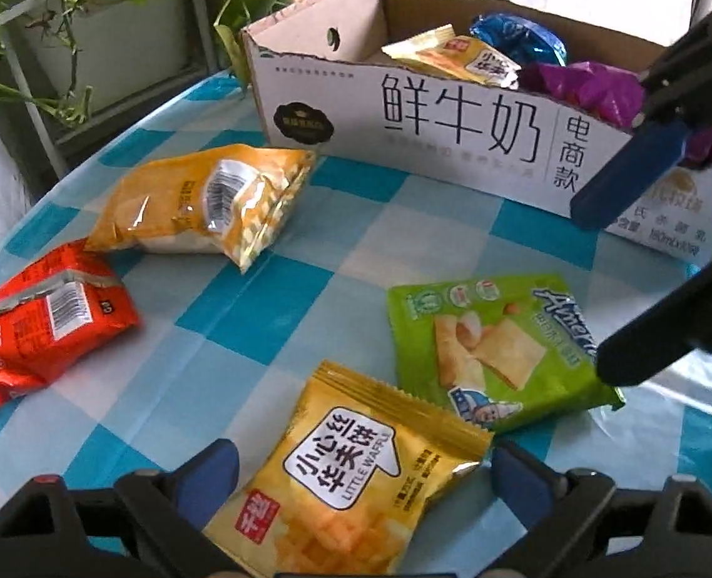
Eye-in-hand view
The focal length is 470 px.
- Give me the range from the camera to the green cracker packet at (495, 347).
- 16.6 cm
- Give me the range from the camera to the red packet at (38, 328).
- 17.7 cm
- Give me the range from the camera to the spot at (572, 530).
- 6.7 cm
- Give me the range from the camera to the spot at (76, 538).
- 5.8 cm
